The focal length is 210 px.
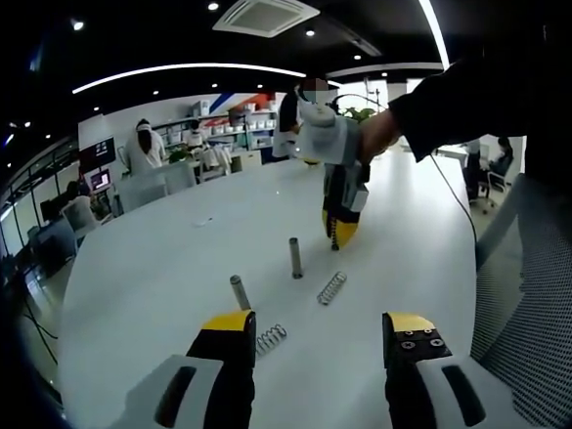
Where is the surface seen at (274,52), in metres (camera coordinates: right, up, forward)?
(-0.330, 3.161, 3.112)

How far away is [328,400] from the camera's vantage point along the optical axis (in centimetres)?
11.7

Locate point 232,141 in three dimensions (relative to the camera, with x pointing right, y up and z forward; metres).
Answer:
(-1.098, 1.466, 3.870)

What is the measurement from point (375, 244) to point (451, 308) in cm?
18.1

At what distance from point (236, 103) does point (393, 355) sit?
4.840 metres

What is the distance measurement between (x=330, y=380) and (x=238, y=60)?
458.4 cm

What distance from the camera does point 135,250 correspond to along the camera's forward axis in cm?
40.3

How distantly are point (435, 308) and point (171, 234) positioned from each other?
56.3cm

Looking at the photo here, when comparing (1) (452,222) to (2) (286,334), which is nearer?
(2) (286,334)

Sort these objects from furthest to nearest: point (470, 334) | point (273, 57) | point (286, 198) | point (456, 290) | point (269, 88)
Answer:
point (269, 88) → point (273, 57) → point (286, 198) → point (456, 290) → point (470, 334)

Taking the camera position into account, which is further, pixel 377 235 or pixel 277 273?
pixel 377 235

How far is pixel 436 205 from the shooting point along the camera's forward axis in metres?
0.473

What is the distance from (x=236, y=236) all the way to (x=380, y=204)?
38.0 cm

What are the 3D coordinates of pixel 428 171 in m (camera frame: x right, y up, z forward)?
(0.733, 0.236, 0.871)

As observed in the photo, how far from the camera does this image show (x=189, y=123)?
3.446 m

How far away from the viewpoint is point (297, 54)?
3.239m

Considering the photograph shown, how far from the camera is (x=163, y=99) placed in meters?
3.133

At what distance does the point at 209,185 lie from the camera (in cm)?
100.4

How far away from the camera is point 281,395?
0.126 metres

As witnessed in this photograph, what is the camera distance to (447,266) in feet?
0.797

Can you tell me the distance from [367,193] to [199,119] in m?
4.096

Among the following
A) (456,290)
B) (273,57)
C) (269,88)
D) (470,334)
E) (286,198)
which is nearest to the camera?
(470,334)

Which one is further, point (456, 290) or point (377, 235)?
point (377, 235)
